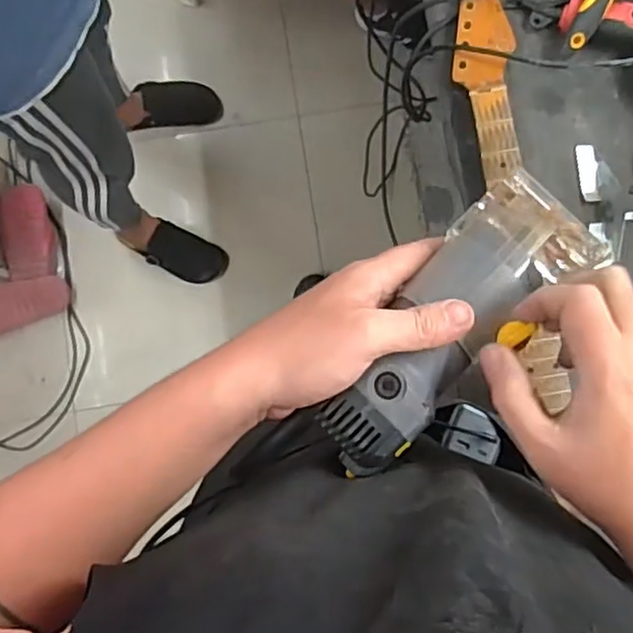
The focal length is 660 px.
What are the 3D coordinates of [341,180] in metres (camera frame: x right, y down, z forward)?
(0.068, -0.321, 1.529)

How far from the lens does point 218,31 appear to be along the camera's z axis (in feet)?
5.215

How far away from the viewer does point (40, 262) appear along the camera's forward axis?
59.86 inches

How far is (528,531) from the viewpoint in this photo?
36.2 centimetres

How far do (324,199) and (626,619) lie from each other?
4.291 ft

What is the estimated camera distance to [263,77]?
1.581 metres

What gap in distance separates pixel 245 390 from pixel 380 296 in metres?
0.103

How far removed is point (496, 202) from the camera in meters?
0.425

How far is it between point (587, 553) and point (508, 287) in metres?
0.158

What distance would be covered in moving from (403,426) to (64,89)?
0.705 meters

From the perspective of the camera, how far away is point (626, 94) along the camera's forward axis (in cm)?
73.5

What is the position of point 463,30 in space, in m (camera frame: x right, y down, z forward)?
(0.175, -0.333, 0.742)

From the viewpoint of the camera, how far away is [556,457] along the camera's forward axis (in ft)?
1.146

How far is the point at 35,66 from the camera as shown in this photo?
799 millimetres

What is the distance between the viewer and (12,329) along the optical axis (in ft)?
5.074

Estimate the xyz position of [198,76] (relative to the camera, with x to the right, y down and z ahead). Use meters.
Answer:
(-0.278, -0.593, 1.637)

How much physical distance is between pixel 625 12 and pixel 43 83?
688 mm

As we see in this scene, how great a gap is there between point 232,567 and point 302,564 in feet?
0.092
